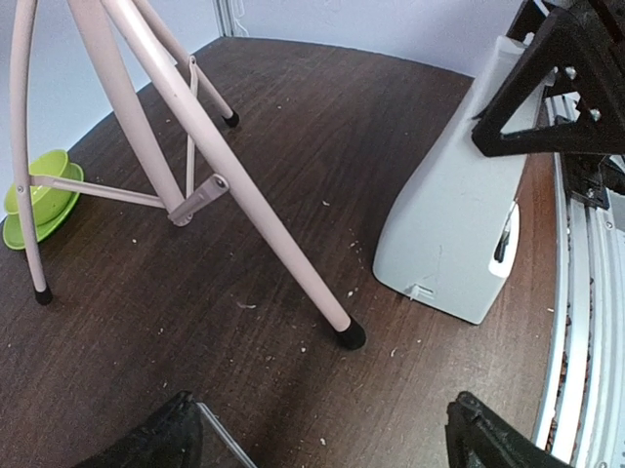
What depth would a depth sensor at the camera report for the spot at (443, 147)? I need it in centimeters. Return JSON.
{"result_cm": 17.6}
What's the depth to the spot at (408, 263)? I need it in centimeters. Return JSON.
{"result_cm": 24.3}
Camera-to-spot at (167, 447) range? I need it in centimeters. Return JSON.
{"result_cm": 7.1}
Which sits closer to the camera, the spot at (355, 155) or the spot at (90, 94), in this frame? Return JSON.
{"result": "spot at (355, 155)"}
